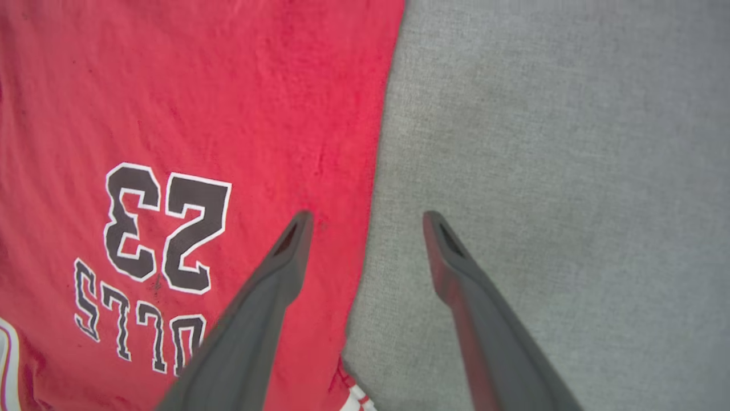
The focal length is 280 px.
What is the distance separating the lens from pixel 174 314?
0.200 metres

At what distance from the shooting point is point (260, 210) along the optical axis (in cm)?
18.3

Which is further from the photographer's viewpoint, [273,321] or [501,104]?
[501,104]

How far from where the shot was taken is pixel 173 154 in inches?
7.35

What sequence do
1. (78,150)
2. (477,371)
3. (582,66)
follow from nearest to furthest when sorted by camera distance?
(477,371), (582,66), (78,150)

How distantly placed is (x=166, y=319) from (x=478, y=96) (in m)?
0.266

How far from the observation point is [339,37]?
170 millimetres

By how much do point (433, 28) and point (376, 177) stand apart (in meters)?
0.097

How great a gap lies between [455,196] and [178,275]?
19.8cm

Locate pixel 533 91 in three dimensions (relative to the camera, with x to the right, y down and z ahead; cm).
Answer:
(10.2, -6.7, 16.3)

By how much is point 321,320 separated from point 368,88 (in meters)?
0.154

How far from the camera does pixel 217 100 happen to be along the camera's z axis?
0.181 metres

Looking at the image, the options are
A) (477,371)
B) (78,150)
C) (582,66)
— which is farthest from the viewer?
(78,150)

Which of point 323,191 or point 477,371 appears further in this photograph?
point 323,191

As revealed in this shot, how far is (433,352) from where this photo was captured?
182mm

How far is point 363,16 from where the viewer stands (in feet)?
0.553

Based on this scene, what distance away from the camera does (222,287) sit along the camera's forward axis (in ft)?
0.633

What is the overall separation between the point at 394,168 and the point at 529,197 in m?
0.084

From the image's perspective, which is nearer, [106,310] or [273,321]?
[273,321]

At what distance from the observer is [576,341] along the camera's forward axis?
0.173 m

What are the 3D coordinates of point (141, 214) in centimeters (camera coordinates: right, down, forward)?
(-15.9, 0.9, 19.4)

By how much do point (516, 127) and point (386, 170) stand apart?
0.267 ft

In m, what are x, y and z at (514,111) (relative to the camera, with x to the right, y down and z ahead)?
(0.091, -0.055, 0.164)
